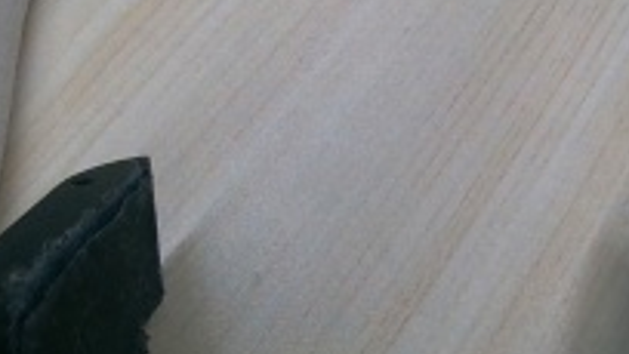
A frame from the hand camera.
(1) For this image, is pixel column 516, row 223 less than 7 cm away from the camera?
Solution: no
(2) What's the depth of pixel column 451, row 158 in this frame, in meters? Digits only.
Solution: 0.11
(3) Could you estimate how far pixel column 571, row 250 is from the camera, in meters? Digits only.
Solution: 0.11
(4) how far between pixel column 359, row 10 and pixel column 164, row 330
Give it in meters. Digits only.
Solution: 0.07
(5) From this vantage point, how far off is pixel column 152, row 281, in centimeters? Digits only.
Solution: 9
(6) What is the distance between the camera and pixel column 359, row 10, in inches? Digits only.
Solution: 5
